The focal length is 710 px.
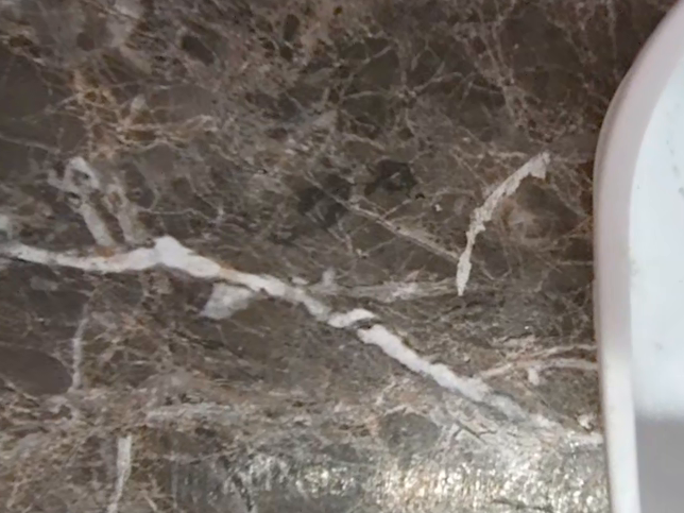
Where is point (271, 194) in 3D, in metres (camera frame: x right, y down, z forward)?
(-0.015, -0.014, 0.189)

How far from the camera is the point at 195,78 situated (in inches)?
7.33

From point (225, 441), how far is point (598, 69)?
0.437 ft

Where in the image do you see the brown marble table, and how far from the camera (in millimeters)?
[97, 101], 191 millimeters

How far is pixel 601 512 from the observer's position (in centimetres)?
19.2

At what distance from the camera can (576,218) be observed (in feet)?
0.58

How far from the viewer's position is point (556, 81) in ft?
0.56

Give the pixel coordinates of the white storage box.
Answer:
(618, 322)

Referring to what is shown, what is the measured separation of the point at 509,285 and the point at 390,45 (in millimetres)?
63

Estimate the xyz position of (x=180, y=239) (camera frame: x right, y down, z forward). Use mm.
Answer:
(-37, -3, 195)

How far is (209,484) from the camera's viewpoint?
208mm

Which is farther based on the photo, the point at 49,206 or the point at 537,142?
the point at 49,206

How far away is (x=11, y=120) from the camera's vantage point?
195 mm

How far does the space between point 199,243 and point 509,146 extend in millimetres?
80

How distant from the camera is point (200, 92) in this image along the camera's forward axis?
0.613ft

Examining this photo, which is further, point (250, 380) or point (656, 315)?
point (250, 380)

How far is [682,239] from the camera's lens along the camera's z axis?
0.559ft
